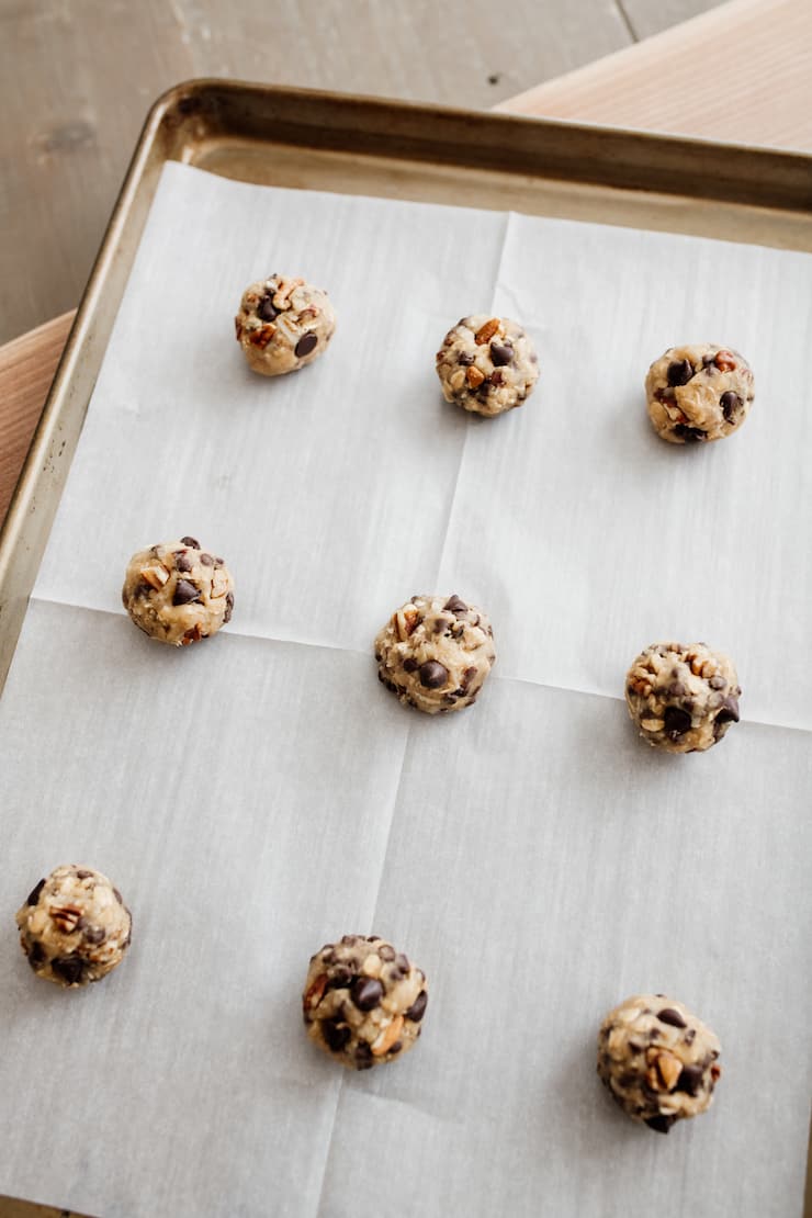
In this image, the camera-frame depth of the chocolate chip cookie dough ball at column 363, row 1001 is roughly 0.535 m.
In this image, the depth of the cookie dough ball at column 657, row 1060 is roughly 0.530 m.
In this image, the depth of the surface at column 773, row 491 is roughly 0.610 m.
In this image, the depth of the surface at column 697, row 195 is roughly 0.643 m.
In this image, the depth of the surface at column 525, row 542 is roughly 0.609 m.
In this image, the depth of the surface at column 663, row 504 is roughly 0.611 m.
